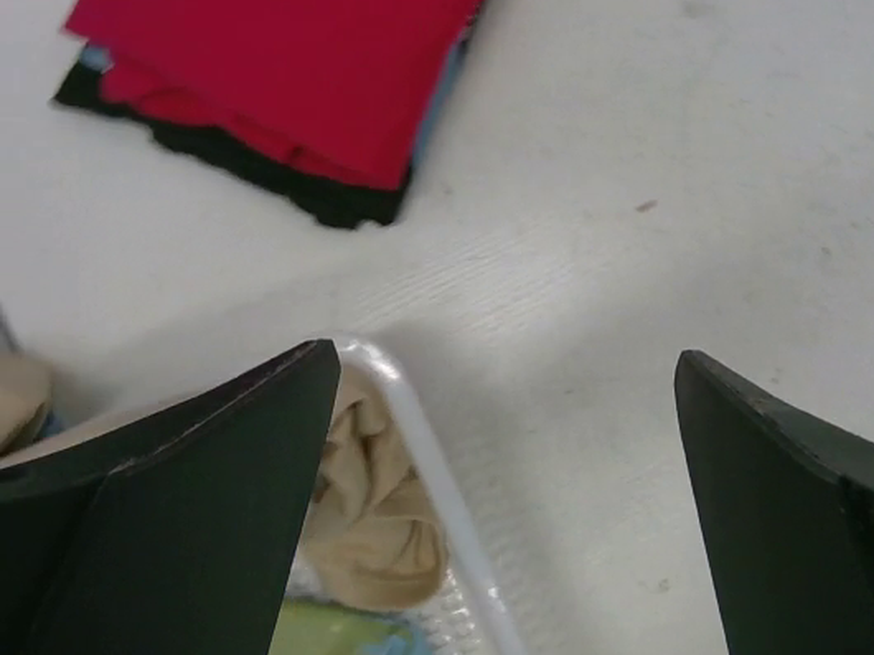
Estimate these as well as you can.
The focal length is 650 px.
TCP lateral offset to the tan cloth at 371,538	8cm to the left
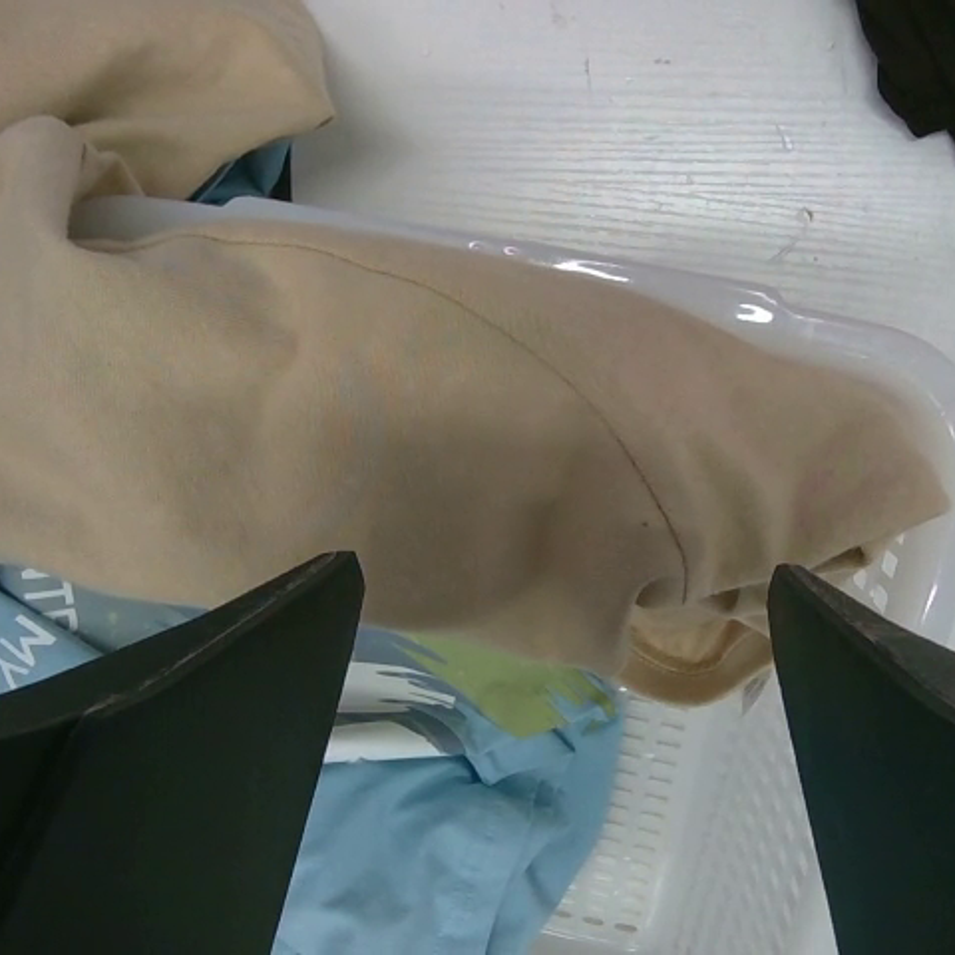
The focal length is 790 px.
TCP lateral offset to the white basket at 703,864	6cm to the right
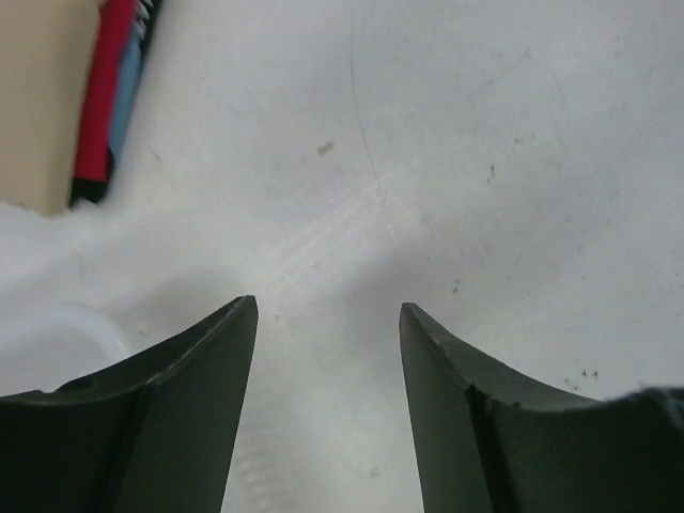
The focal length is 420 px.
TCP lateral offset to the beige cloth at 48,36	17cm to the left
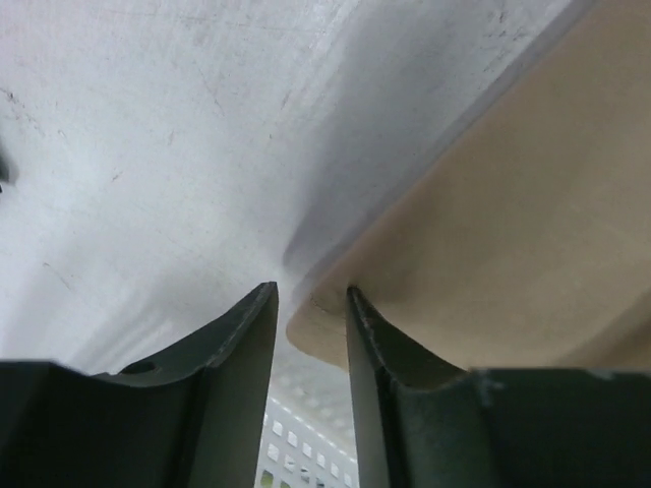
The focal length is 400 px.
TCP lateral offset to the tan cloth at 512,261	7cm to the right
